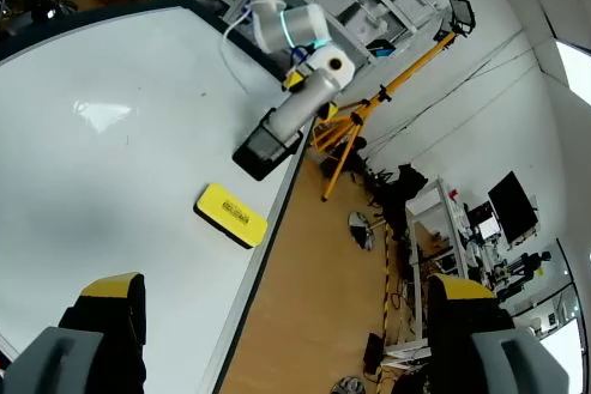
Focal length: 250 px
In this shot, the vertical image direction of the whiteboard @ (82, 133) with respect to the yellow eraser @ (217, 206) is up.
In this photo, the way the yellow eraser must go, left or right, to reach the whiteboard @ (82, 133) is left.
